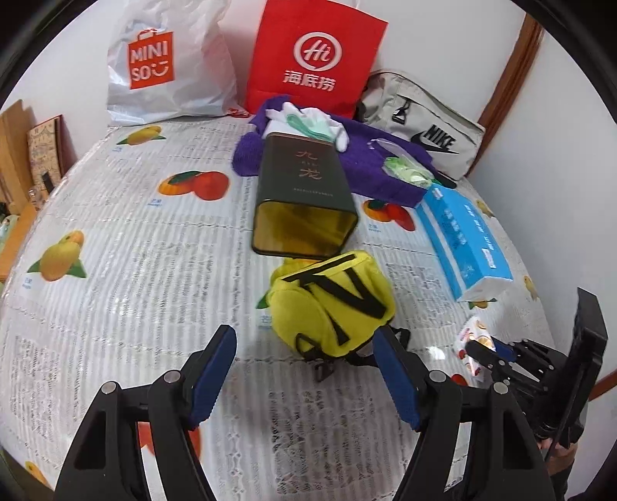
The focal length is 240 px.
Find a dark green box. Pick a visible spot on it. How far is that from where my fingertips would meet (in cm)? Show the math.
Where the fingertips would meet: at (304, 329), depth ~ 13.1 cm
Dark green box: at (305, 207), depth ~ 16.7 cm
Ahead = object depth - fingertip depth = 16.7 - 13.1 = 3.6 cm
Right of the fingertips ~ 0.1 cm
Down from the fingertips ~ -7.8 cm
Distance = sqrt(ahead**2 + right**2 + down**2) = sqrt(3.6**2 + 0.1**2 + (-7.8)**2) = 8.6 cm
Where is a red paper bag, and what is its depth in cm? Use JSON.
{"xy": [309, 65], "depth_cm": 31.9}
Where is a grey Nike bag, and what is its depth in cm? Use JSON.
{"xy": [397, 106], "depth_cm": 39.4}
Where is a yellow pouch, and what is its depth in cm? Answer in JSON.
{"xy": [356, 305], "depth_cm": 17.4}
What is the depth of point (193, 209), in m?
0.216
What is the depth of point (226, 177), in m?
0.255
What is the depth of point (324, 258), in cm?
22.1
